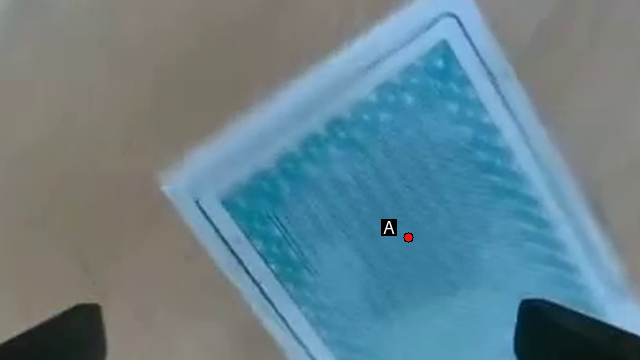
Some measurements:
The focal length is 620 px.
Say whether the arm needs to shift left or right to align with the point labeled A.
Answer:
right
